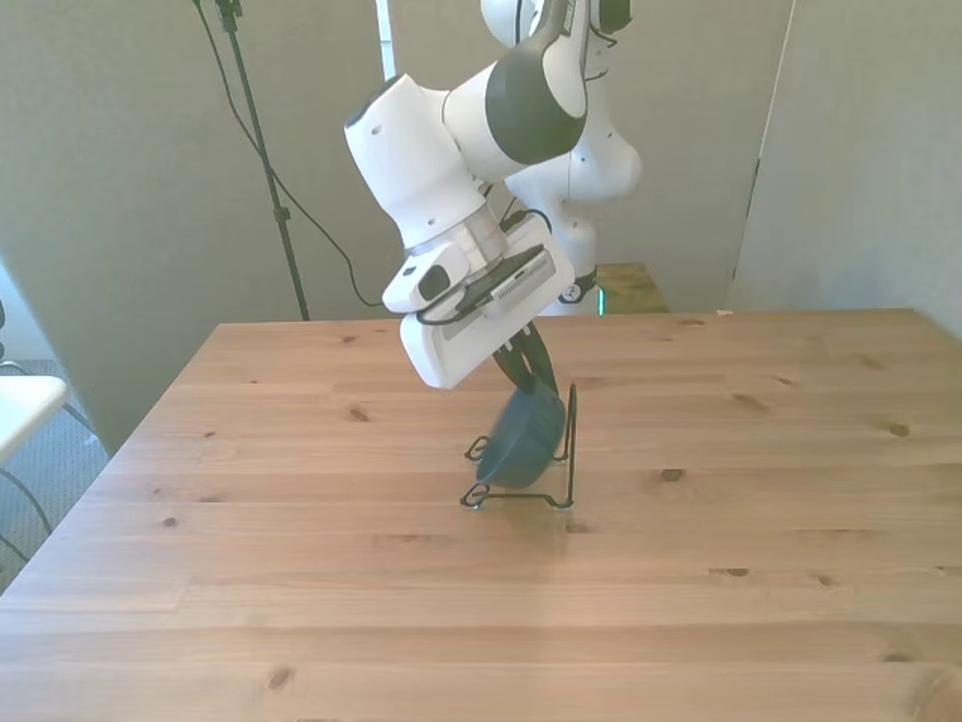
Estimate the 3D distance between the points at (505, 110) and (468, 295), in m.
0.17
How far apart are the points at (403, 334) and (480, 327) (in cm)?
7.4
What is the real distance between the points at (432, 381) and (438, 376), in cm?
1.1
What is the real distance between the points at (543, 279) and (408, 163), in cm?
18.4
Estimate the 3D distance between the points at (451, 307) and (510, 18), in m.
0.34
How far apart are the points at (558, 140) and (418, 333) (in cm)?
20.8
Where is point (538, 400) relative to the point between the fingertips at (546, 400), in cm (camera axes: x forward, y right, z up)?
-1.4, -0.9, 0.1
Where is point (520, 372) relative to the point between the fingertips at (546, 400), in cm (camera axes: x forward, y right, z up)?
-3.3, -3.0, 3.2
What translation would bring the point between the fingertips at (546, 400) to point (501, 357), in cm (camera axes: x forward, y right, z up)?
-4.5, -5.0, 4.7
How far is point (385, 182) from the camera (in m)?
0.51
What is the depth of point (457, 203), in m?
0.53
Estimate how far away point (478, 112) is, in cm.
52.1
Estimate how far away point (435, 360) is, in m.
0.54
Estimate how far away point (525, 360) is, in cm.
61.0
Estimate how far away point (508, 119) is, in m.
0.50
